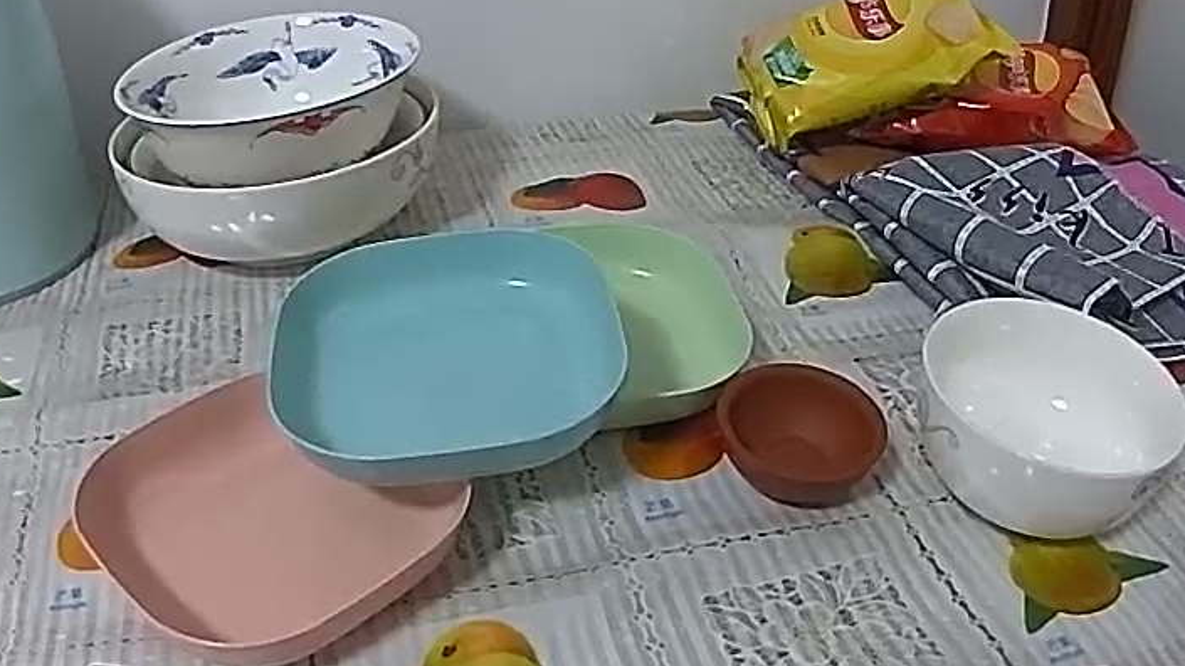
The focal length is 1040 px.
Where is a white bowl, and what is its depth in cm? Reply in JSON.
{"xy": [1054, 424], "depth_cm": 44.3}
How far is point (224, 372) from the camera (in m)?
0.48
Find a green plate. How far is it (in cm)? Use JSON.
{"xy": [681, 318], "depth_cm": 52.9}
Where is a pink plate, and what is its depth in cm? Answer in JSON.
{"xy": [251, 554], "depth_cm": 38.6}
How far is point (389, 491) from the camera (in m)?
0.41
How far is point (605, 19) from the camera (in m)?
0.71
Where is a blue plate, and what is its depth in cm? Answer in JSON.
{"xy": [447, 357], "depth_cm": 44.2}
